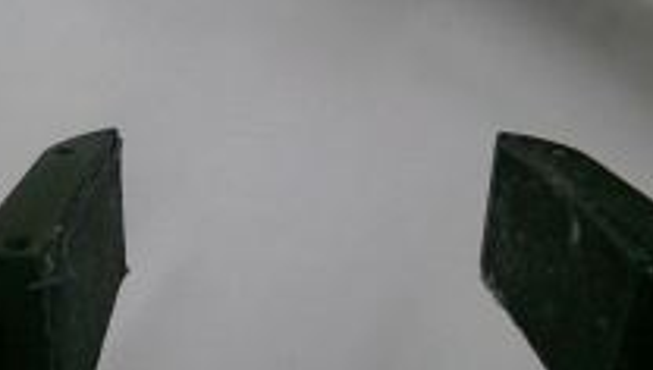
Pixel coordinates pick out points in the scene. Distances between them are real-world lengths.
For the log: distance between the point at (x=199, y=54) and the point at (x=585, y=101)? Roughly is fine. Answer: Straight line: 18 centimetres.
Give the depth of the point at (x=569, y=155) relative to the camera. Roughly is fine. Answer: I'd say 10 centimetres.
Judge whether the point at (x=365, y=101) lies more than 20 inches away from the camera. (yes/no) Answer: no
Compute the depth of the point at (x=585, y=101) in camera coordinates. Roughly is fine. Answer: It's roughly 31 centimetres from the lens.
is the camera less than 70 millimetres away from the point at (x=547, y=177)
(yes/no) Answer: no
